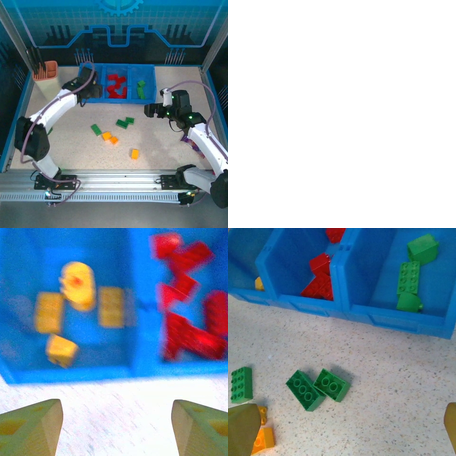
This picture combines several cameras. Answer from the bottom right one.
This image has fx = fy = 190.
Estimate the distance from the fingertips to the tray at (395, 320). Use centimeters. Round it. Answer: approximately 19 centimeters
